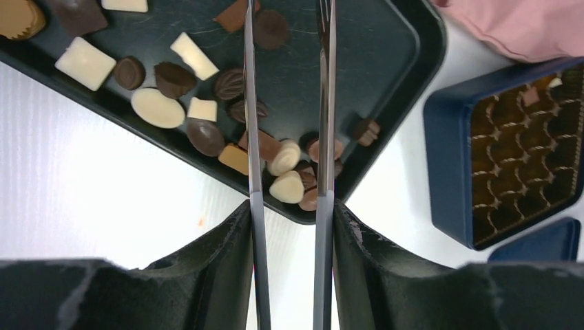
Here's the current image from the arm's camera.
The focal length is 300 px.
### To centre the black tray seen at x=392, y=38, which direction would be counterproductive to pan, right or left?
left

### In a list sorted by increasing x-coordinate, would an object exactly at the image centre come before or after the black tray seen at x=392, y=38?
before

